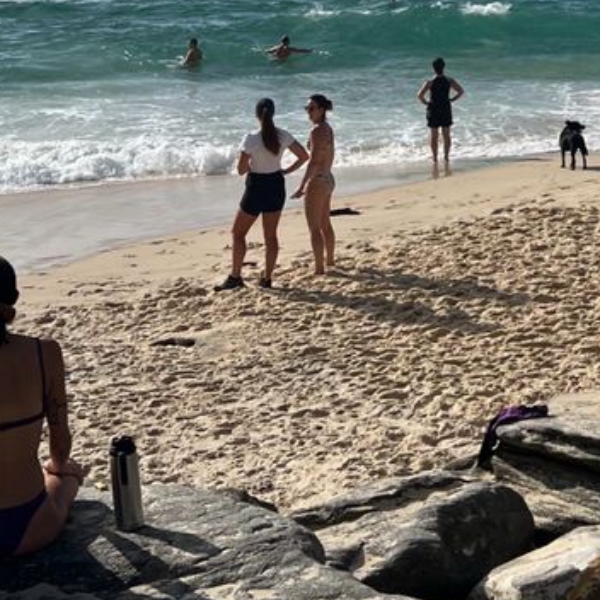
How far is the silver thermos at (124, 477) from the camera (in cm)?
439.8
